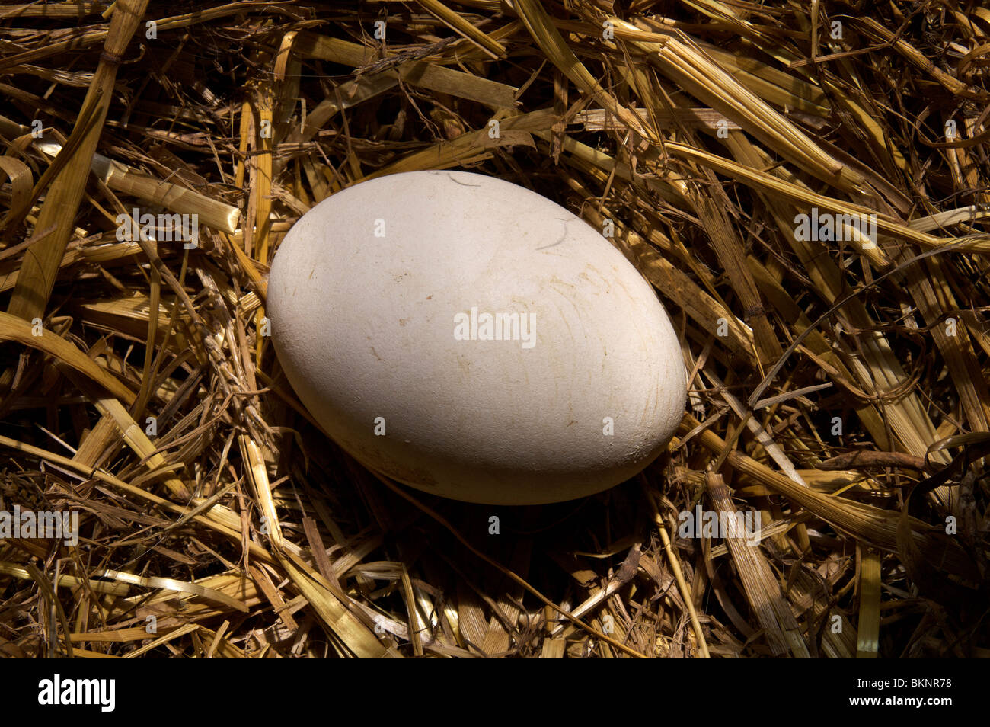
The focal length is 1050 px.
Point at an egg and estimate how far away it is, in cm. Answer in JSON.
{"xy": [475, 341], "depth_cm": 19.0}
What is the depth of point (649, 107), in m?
0.223
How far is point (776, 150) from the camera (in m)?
0.223
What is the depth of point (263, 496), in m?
0.218
